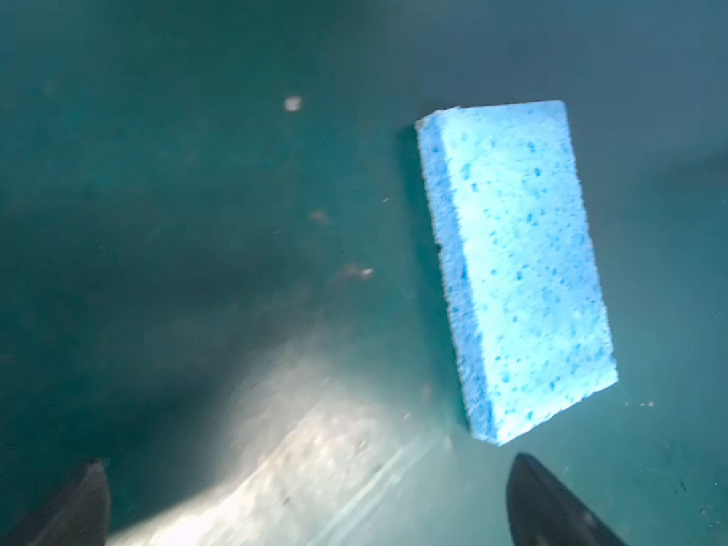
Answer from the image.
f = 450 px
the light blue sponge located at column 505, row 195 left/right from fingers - 7.9 centimetres right
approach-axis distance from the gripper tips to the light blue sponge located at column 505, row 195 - 9.8 centimetres
